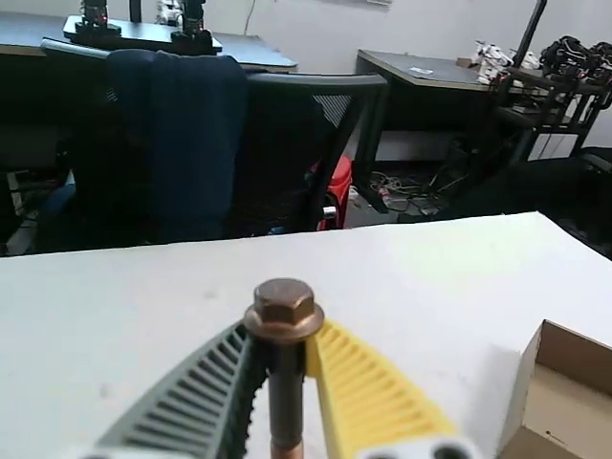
From the lens, the surface at <482, 264> is about 66.1cm away.
Relative to the camera, the bolt at <284, 382> sits at a depth of 12.0cm.
In camera coordinates, the surface at <594, 444> has a depth of 42.6cm.
From the surface at <482, 264> to the bolt at <284, 382> it is 60.7cm.
The real-world distance between the surface at <239, 433> and the surface at <216, 87> is approximately 63.6cm.
The range from the camera to the surface at <311, 18> is 219.2cm.
